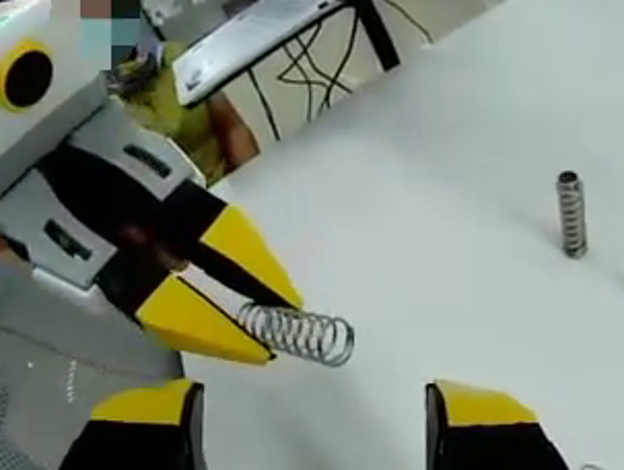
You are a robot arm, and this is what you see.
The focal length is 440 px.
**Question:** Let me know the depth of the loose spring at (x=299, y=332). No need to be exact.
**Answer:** 6 inches.

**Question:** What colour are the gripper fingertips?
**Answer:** Yellow and black.

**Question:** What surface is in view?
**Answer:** A smooth white tabletop.

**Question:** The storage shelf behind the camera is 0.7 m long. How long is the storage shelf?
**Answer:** The storage shelf is 0.7 m long.

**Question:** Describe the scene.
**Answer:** A robot gripper with yellow-tipped fingers holds a metal spring over a white surface. A second, tightly coiled spring stands to the right, and the tips of another gripper show at the bottom edge. Dark cables and a person's arm are visible in the background.

